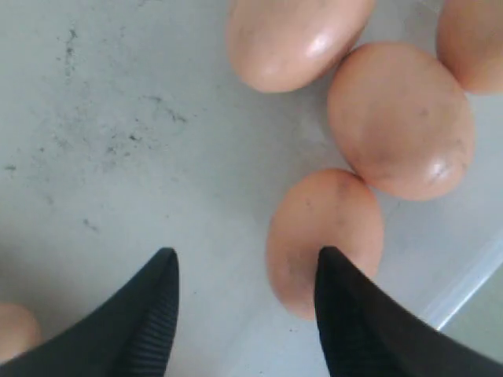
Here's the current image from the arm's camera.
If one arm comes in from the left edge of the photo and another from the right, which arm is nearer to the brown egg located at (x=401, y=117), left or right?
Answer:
Right
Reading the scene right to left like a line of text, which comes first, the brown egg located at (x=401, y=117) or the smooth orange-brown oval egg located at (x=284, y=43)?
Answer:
The brown egg
